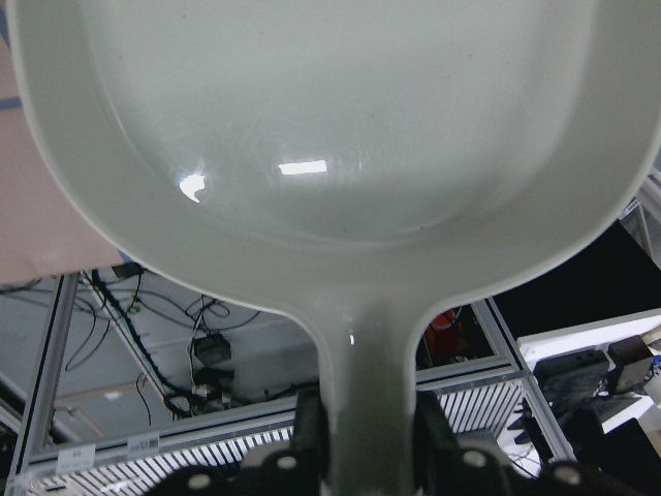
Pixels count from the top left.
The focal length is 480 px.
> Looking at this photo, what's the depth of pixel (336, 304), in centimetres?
16.1 cm
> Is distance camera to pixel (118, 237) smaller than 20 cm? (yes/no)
yes
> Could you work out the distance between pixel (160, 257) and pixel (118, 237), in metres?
0.015 m
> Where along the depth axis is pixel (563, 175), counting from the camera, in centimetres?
19.2 cm
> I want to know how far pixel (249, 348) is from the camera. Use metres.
2.022 m
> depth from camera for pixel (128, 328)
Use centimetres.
179.4 cm
